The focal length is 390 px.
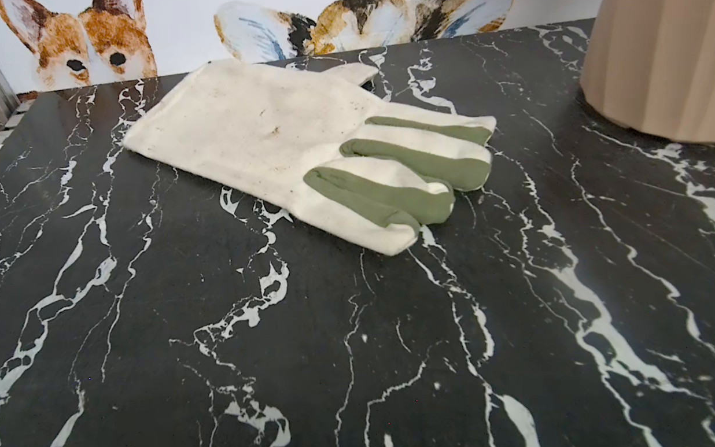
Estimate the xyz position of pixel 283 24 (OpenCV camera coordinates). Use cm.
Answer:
(-7.8, -18.9, 40.2)

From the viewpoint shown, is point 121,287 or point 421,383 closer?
point 421,383

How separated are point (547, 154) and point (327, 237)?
0.158 m

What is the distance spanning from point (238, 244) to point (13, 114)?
1.141ft

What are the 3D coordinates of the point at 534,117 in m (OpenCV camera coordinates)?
(0.122, -0.070, 0.321)

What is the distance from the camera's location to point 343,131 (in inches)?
11.74

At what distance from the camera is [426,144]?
0.273 m

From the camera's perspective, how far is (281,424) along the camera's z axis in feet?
0.522

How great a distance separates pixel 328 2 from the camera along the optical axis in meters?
0.400

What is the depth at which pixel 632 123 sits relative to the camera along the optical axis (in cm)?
29.9

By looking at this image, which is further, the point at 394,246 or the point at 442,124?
the point at 442,124

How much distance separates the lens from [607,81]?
303 millimetres

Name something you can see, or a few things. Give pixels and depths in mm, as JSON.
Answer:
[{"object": "glove", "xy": [288, 152], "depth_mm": 275}]

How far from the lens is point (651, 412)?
17.8 cm

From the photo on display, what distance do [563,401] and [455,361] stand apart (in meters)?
0.042

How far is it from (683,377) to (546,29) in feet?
1.070

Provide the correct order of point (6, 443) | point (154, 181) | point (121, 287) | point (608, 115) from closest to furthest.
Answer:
1. point (6, 443)
2. point (121, 287)
3. point (154, 181)
4. point (608, 115)

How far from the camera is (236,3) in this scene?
0.379 meters
